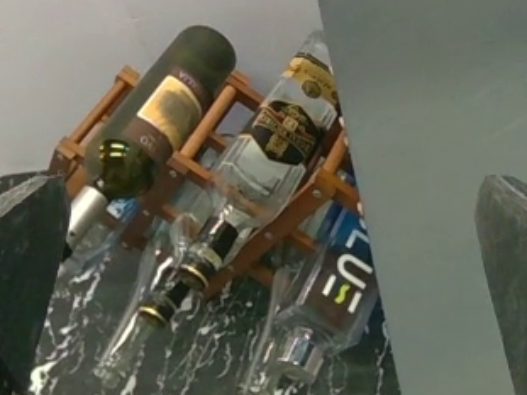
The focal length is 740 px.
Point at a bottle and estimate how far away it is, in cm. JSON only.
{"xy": [155, 117], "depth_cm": 71.2}
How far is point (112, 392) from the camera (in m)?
0.793
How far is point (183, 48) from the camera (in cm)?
77.9
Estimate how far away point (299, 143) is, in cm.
64.1
